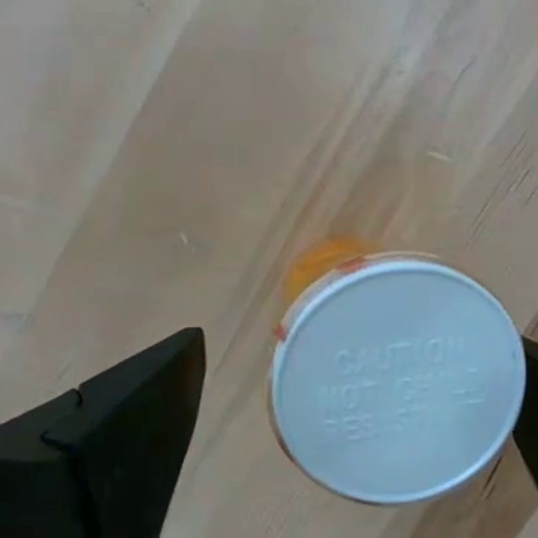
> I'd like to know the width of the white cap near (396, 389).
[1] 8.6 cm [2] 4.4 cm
[2]
